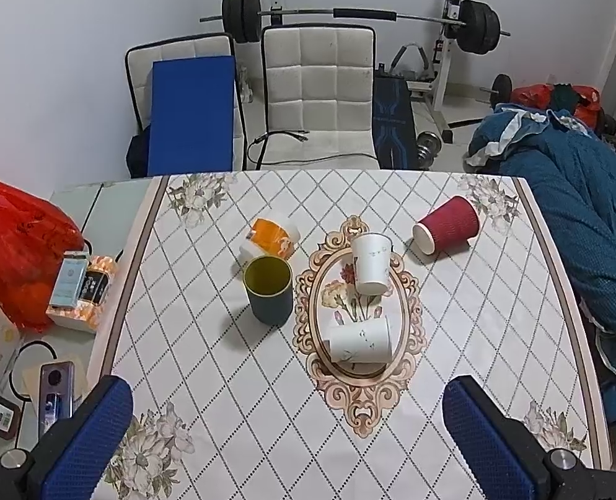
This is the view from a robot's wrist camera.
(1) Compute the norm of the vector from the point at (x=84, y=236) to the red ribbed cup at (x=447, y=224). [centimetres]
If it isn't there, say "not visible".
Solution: 74.2 cm.
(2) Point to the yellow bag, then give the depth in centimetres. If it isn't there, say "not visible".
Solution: not visible
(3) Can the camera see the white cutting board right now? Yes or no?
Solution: No.
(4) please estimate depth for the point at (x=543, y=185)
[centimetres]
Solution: 142.8 cm.
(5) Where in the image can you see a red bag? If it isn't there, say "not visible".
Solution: (x=4, y=236)
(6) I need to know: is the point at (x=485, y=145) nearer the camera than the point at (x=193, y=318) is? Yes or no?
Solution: No.
